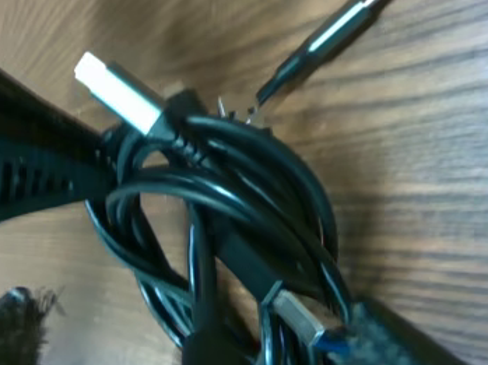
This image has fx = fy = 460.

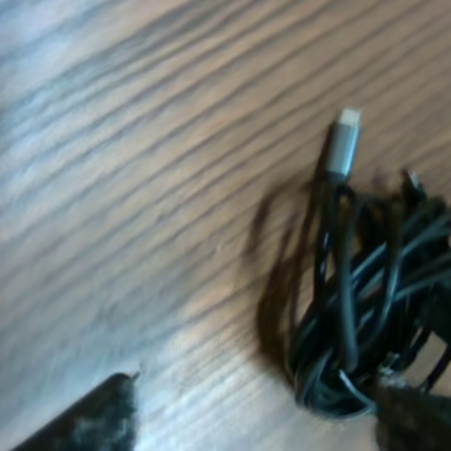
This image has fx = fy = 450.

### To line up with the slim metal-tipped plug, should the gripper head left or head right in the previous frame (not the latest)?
left

